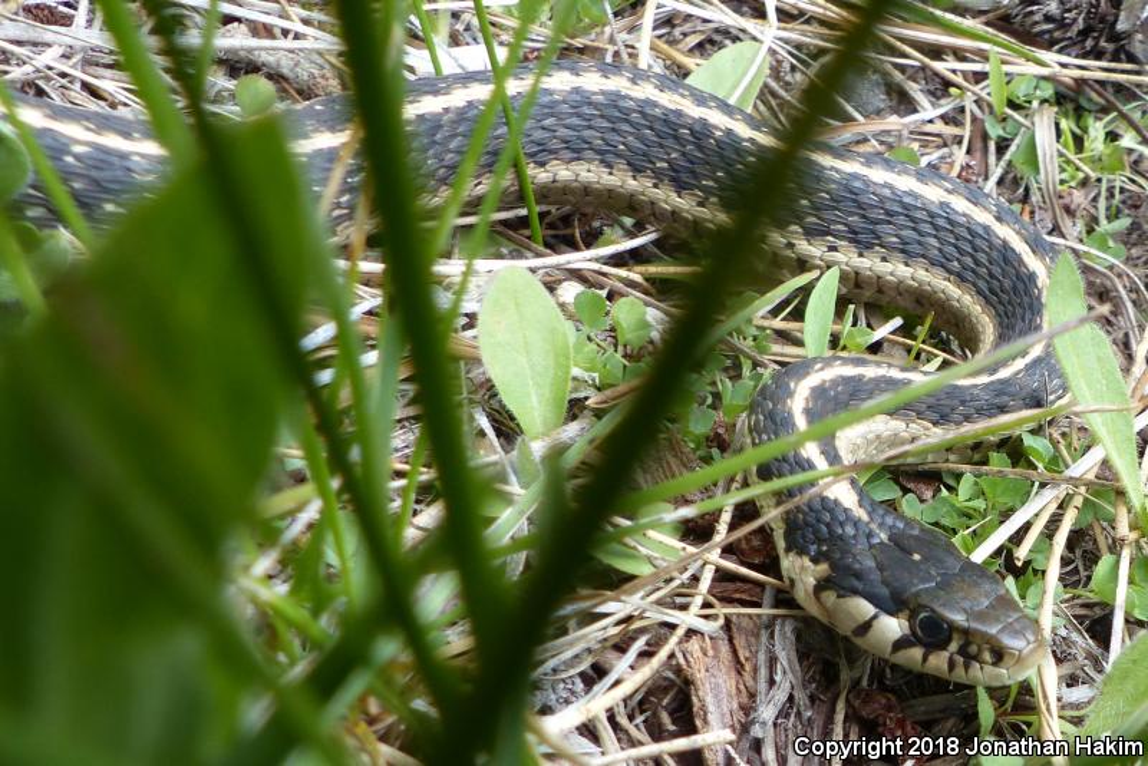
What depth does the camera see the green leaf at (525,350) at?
18.1 cm from the camera.
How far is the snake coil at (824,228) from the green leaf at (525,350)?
It's about 6.8 cm.
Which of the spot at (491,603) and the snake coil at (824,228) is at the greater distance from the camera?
The snake coil at (824,228), it's more distant.
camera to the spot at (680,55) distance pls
It's 24.5 cm away.
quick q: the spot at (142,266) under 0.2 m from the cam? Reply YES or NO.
YES
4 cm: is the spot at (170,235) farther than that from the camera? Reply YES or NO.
YES
